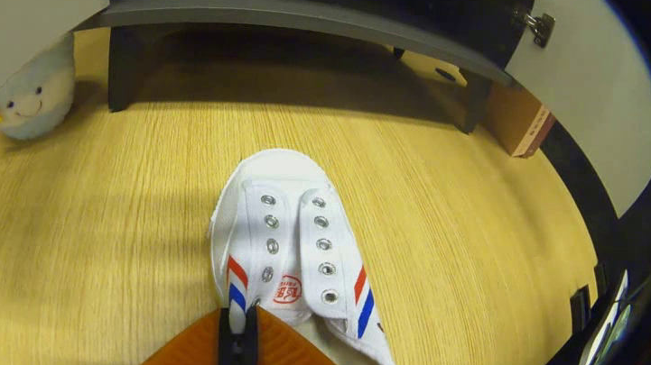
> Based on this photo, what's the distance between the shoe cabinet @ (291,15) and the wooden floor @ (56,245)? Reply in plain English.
That's roughly 28.7 centimetres.
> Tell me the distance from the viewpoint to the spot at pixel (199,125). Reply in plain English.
Its depth is about 26.6 centimetres.
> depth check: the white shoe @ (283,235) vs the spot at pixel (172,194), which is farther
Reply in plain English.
The spot at pixel (172,194), by depth.
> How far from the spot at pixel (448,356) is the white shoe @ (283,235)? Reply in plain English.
About 19.9 centimetres, straight-line.
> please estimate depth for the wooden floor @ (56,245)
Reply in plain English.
14.1 centimetres, roughly.
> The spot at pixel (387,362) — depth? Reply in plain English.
About 13.0 centimetres from the camera.
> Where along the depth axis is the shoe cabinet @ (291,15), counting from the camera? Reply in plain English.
It's roughly 20.5 centimetres from the lens.
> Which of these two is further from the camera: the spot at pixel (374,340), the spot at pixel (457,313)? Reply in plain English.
The spot at pixel (457,313), I'd say.
